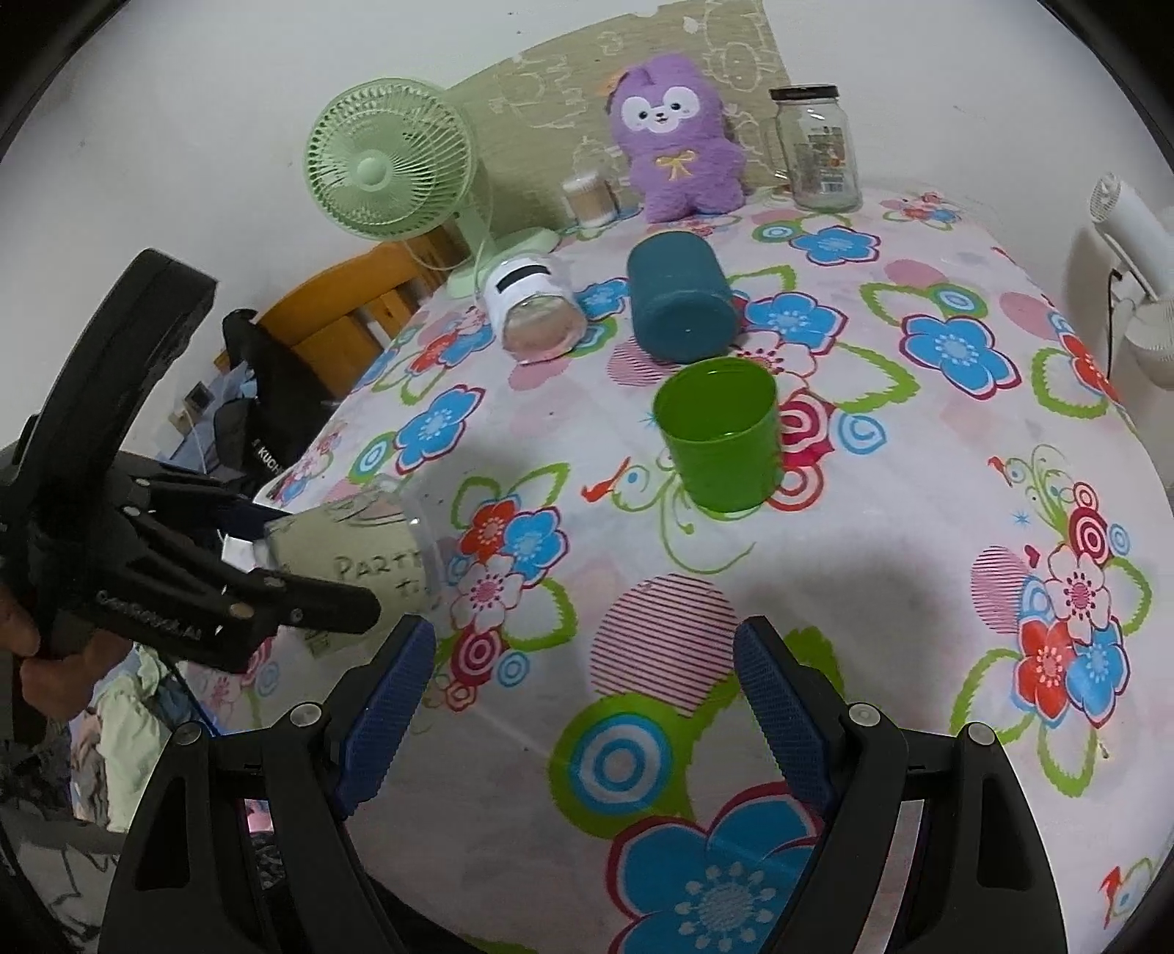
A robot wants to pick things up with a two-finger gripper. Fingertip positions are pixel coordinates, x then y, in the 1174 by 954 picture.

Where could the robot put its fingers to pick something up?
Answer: [[646, 463], [805, 429]]

